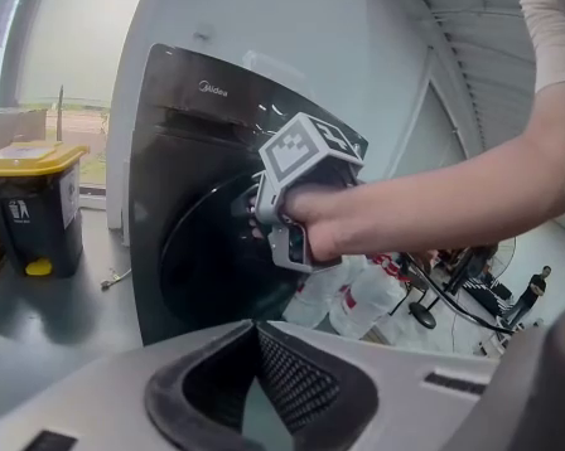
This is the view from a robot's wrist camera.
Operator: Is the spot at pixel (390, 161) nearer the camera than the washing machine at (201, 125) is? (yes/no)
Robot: no
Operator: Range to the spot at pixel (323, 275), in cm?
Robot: 80 cm
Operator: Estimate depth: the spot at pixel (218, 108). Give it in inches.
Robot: 10 in
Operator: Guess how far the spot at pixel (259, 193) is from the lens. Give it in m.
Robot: 0.21 m
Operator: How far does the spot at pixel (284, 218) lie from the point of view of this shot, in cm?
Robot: 20 cm
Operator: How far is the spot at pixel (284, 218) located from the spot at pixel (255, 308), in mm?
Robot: 547 mm
